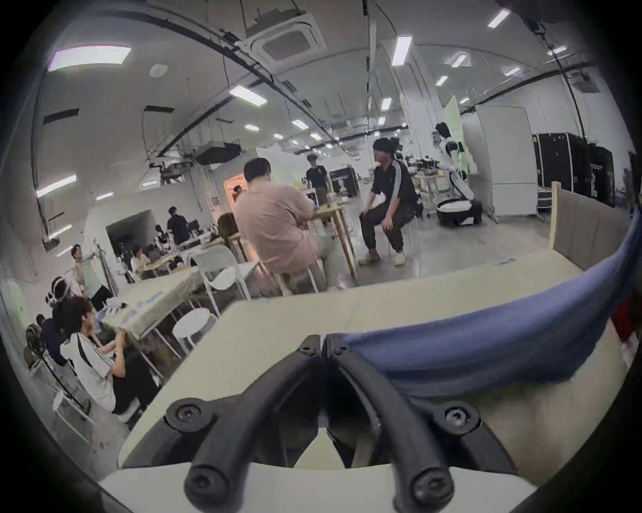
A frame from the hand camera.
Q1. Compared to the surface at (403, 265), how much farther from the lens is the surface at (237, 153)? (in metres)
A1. approx. 4.04 m

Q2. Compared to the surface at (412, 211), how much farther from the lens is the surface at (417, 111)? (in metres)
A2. approx. 2.16 m

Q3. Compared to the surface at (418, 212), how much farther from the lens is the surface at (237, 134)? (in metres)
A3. approx. 2.98 m

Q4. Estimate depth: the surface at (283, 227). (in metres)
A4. approx. 1.23 m

